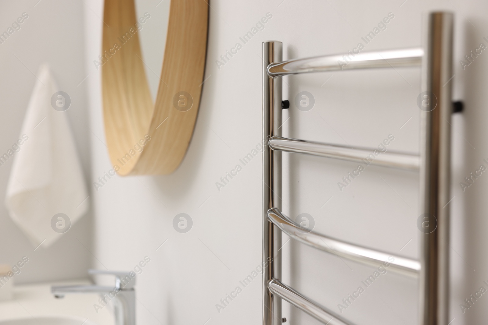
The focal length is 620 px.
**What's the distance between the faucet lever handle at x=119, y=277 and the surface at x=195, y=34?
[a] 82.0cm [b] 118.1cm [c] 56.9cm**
c

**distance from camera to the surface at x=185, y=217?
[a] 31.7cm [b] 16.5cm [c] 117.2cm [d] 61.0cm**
c

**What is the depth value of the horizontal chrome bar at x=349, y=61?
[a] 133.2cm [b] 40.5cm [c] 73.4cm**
c

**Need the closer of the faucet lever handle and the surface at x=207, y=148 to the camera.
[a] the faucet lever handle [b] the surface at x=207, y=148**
b

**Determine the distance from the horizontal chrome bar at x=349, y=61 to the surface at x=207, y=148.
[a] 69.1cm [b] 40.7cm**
b

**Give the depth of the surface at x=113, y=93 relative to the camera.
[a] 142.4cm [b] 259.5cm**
a

